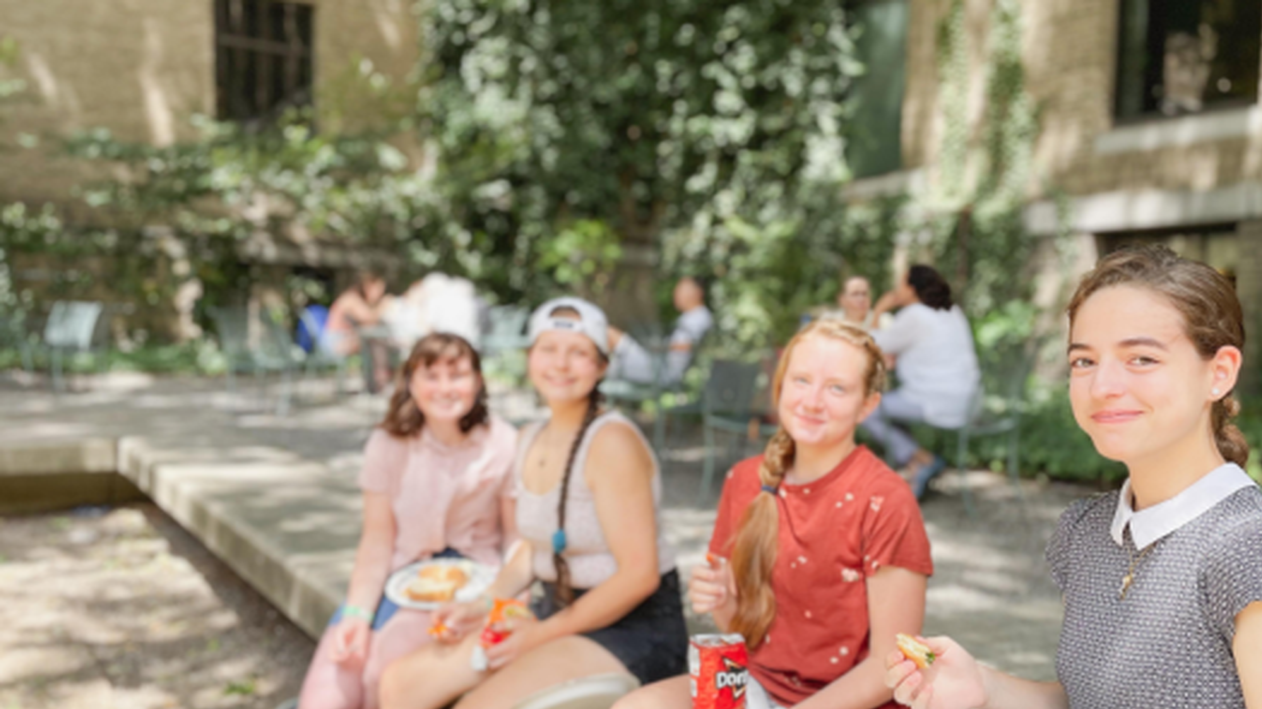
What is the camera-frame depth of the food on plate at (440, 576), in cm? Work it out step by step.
Opposite edges: (421, 568), (469, 579)
Actual size across the line of sight ≈ 14.8 cm
Size in the image = √((469 − 421)² + (579 − 568)²) = 49 px
Focal length ≈ 1170 px
Distance from the camera = focal length × actual size / size in the image = 1170 × 14.8 / 49 = 353.4 cm
